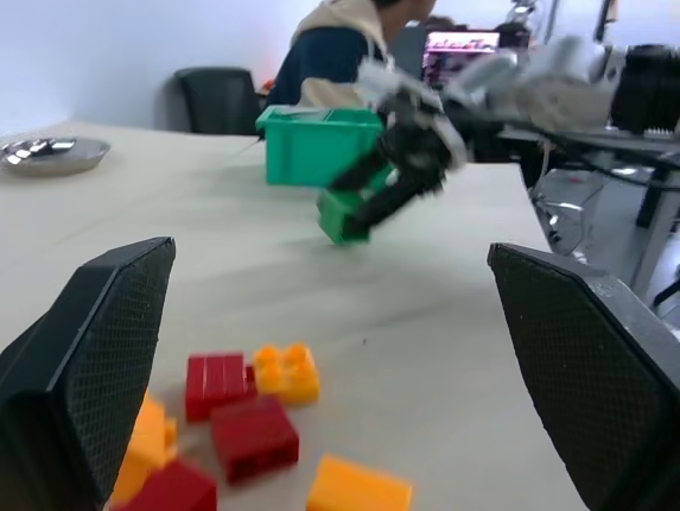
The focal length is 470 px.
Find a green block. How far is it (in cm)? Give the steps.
Position in the image: (336, 207)
Edges: (339, 192), (346, 244)
Apparent size = √((346 - 339)² + (244 - 192)²) = 52 px
True size ≈ 4.3 cm
Depth = focal length × true size / apparent size = 470 × 4.3 / 52 = 38.9 cm
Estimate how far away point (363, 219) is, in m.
0.355
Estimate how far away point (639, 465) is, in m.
0.060
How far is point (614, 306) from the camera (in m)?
0.068
